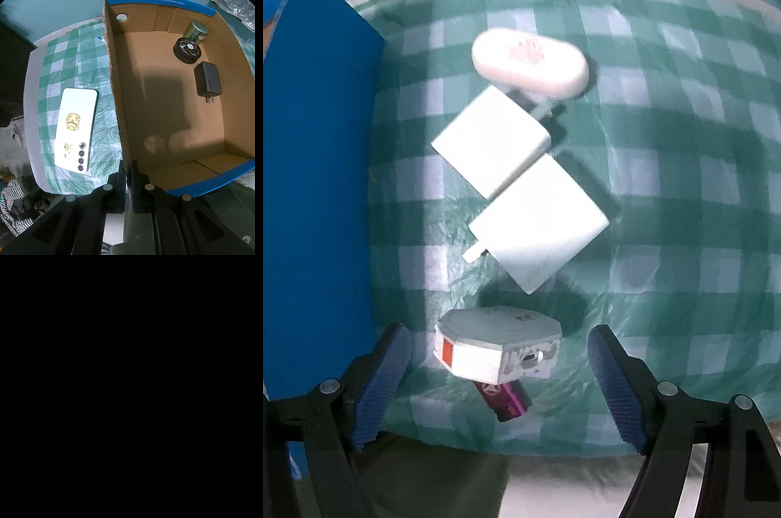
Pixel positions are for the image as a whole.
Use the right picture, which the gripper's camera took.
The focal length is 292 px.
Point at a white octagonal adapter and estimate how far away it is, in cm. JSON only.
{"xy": [497, 350], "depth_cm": 11.9}
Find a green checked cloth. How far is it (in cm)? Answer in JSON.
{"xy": [723, 232], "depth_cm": 15.2}
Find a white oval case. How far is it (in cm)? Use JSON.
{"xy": [529, 65], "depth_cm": 14.2}
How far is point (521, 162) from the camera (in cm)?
15.0
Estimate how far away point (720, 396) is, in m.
0.157
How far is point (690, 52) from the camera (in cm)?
14.1
